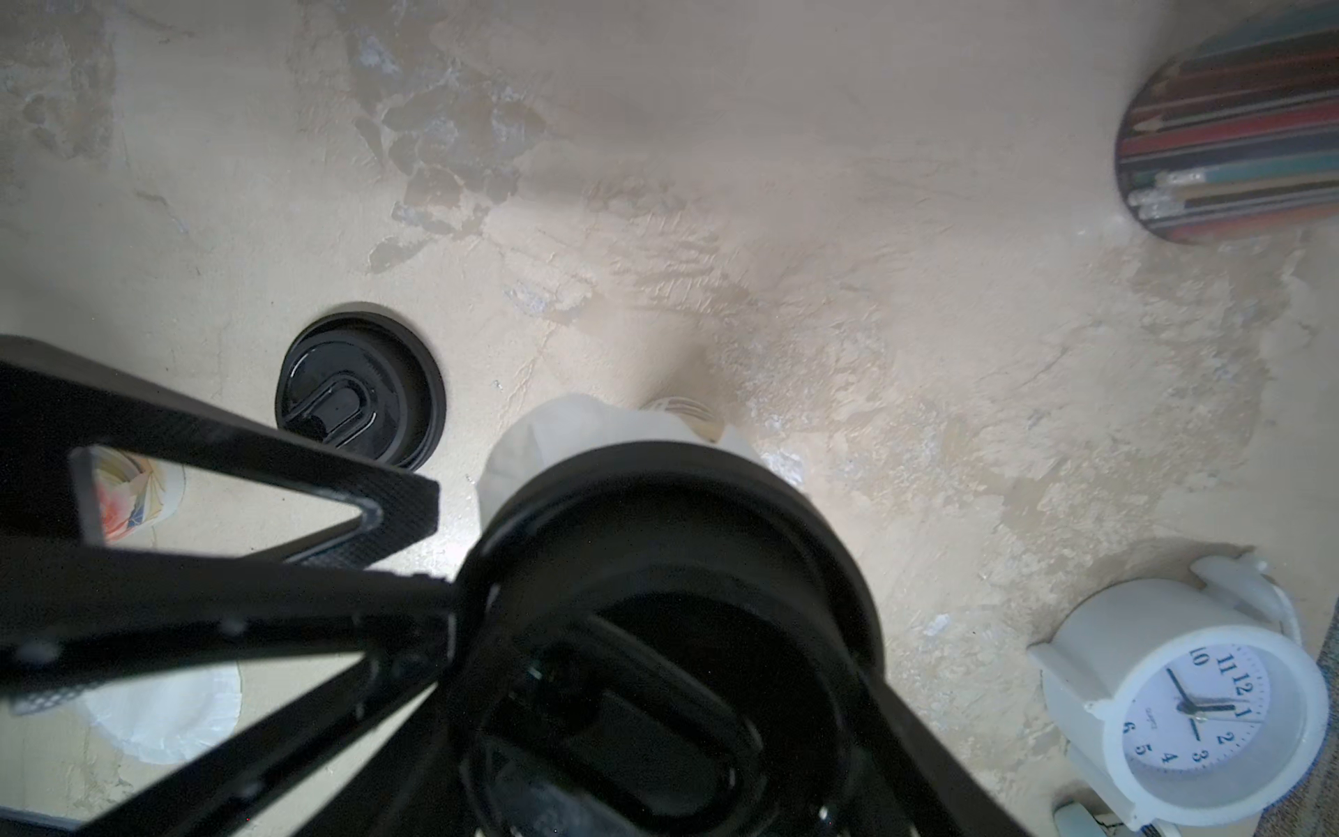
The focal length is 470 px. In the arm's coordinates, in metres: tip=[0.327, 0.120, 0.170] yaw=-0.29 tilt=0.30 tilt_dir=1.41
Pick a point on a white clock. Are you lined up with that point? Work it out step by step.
White clock: at (1188, 702)
Where the gripper would land: (678, 459)
Offset right in the image ≈ 0.264 m
Offset up in the image ≈ -0.110 m
Image right, in the arm's axes = (cos(yaw), sin(yaw)) = (cos(-0.29), sin(-0.29)) = (0.958, -0.286)
Image up, in the arm's axes = (-sin(yaw), cos(yaw)) = (0.286, 0.958)
Move = offset right · image right + offset up · image up = 0.264 · (0.958, -0.286) + (-0.110) · (0.286, 0.958) = (0.221, -0.181) m
Target = tip + move = (0.327, 0.120) + (0.221, -0.181) = (0.548, -0.061) m
Distance to move = √(0.221² + (-0.181)²) = 0.286 m
Lined up (within 0.02 m)? 0.286 ≥ 0.02, so no
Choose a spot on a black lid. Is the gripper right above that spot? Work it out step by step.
Black lid: at (360, 396)
Where the gripper would land: (678, 459)
Offset right in the image ≈ -0.167 m
Offset up in the image ≈ 0.034 m
Image right, in the arm's axes = (cos(yaw), sin(yaw)) = (cos(-0.29), sin(-0.29)) = (0.958, -0.286)
Image up, in the arm's axes = (-sin(yaw), cos(yaw)) = (0.286, 0.958)
Move = offset right · image right + offset up · image up = -0.167 · (0.958, -0.286) + 0.034 · (0.286, 0.958) = (-0.150, 0.080) m
Target = tip + move = (0.327, 0.120) + (-0.150, 0.080) = (0.177, 0.200) m
Distance to move = √((-0.150)² + 0.080²) = 0.170 m
Lined up (within 0.02 m)? 0.170 ≥ 0.02, so no
